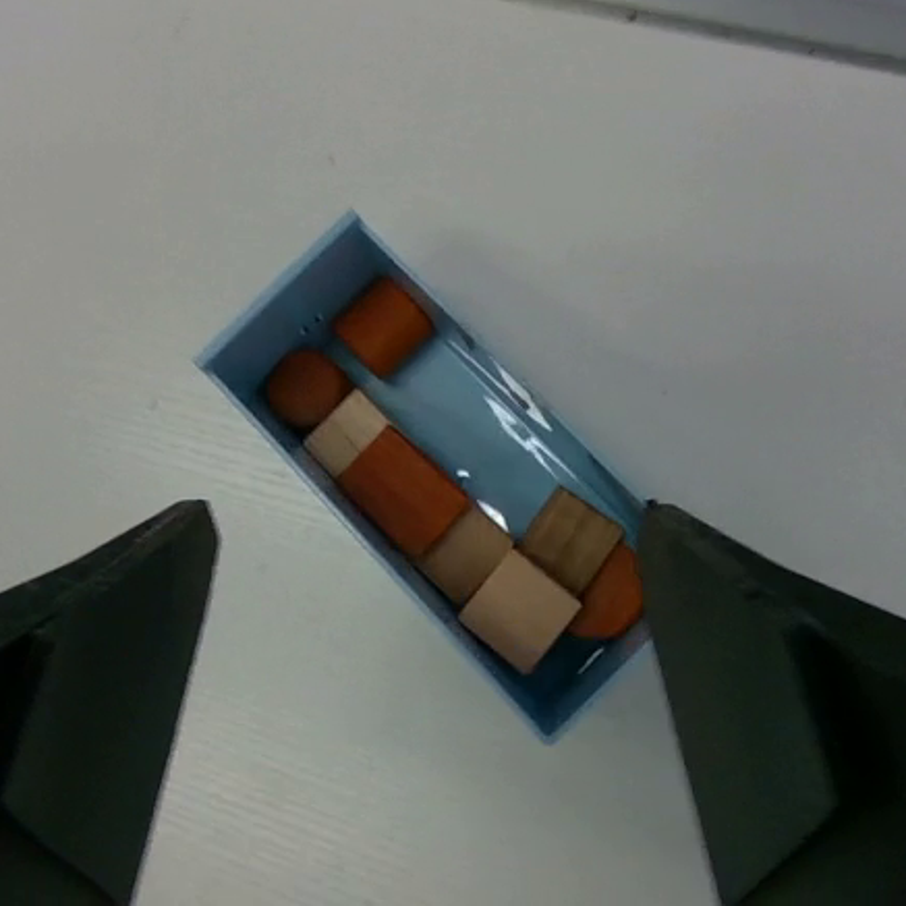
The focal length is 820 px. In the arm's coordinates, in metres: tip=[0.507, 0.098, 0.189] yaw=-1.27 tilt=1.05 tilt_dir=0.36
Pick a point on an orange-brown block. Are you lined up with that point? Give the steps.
Orange-brown block: at (392, 482)
Going straight down, the gripper lands at: (472, 543)
Offset right in the picture ≈ -0.029 m
Offset up in the picture ≈ 0.022 m
Picture right, in the arm's axes = (cos(yaw), sin(yaw)) = (cos(-1.27), sin(-1.27)) = (0.296, -0.955)
Picture up, in the arm's axes = (-sin(yaw), cos(yaw)) = (0.955, 0.296)
Move = offset right * picture right + offset up * picture up = -0.029 * (0.296, -0.955) + 0.022 * (0.955, 0.296) = (0.012, 0.034) m
Target = tip + move = (0.507, 0.098) + (0.012, 0.034) = (0.519, 0.132) m
Length of the move = sqrt(0.012^2 + 0.034^2) = 0.036 m
Lined up (within 0.02 m)? 0.036 >= 0.02, so no
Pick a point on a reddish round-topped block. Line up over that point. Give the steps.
Reddish round-topped block: at (305, 386)
Going straight down, the gripper lands at: (472, 543)
Offset right in the picture ≈ -0.065 m
Offset up in the picture ≈ 0.062 m
Picture right, in the arm's axes = (cos(yaw), sin(yaw)) = (cos(-1.27), sin(-1.27)) = (0.296, -0.955)
Picture up, in the arm's axes = (-sin(yaw), cos(yaw)) = (0.955, 0.296)
Move = offset right * picture right + offset up * picture up = -0.065 * (0.296, -0.955) + 0.062 * (0.955, 0.296) = (0.040, 0.080) m
Target = tip + move = (0.507, 0.098) + (0.040, 0.080) = (0.547, 0.178) m
Length of the move = sqrt(0.040^2 + 0.080^2) = 0.089 m
Lined up before moving (within 0.02 m)? 0.089 >= 0.02, so no
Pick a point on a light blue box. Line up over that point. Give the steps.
Light blue box: at (453, 399)
Going straight down, the gripper lands at: (472, 543)
Offset right in the picture ≈ -0.009 m
Offset up in the picture ≈ 0.060 m
Picture right, in the arm's axes = (cos(yaw), sin(yaw)) = (cos(-1.27), sin(-1.27)) = (0.296, -0.955)
Picture up, in the arm's axes = (-sin(yaw), cos(yaw)) = (0.955, 0.296)
Move = offset right * picture right + offset up * picture up = -0.009 * (0.296, -0.955) + 0.060 * (0.955, 0.296) = (0.055, 0.026) m
Target = tip + move = (0.507, 0.098) + (0.055, 0.026) = (0.562, 0.124) m
Length of the move = sqrt(0.055^2 + 0.026^2) = 0.061 m
Lined up before moving (within 0.02 m)? 0.061 >= 0.02, so no
